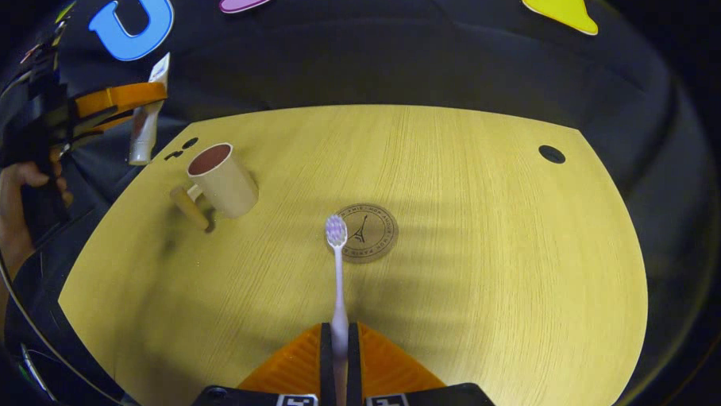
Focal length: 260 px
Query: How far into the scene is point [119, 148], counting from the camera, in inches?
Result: 21.7 in
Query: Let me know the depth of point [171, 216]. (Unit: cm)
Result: 37.5 cm
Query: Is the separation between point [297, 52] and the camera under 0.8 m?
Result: Yes
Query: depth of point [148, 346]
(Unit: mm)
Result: 205 mm
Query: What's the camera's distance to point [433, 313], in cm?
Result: 22.8 cm
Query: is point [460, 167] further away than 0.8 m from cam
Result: No
